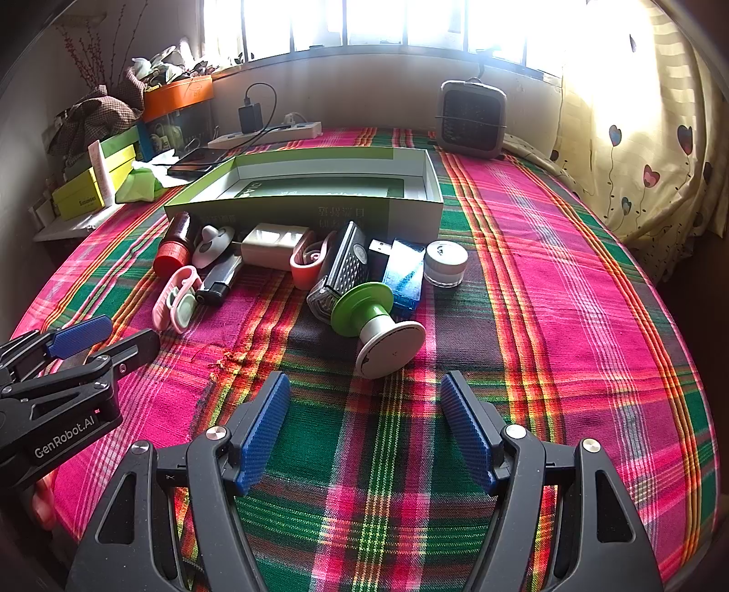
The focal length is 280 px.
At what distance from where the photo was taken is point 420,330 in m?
0.116

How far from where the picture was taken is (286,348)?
141 mm

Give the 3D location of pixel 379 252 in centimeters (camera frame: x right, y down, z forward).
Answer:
(1.0, -3.3, 17.0)

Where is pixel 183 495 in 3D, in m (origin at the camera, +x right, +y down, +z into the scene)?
(-0.078, 0.083, 0.082)

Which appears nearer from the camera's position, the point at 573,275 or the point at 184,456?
the point at 184,456

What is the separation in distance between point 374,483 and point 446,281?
12.1cm

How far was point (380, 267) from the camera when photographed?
0.556ft

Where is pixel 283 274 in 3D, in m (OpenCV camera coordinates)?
(-0.053, -0.021, 0.183)

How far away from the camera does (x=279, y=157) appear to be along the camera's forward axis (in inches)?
11.84

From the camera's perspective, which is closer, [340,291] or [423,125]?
[340,291]

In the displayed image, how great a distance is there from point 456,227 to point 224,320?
0.193 meters

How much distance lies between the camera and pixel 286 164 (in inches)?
12.07

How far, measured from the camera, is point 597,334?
13.8 cm

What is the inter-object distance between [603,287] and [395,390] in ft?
0.662

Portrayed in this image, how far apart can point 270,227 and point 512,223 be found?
21.6 cm

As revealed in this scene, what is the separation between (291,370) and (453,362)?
7.9cm

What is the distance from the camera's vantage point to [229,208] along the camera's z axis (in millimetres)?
198

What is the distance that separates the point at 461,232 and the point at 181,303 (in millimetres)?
213

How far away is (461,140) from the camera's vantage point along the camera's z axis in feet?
1.268

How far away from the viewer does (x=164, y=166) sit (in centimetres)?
32.7

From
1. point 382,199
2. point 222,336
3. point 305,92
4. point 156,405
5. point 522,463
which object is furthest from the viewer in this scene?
point 305,92

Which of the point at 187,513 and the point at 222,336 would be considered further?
the point at 222,336

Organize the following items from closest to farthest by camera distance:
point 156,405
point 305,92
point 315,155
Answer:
point 156,405 < point 315,155 < point 305,92
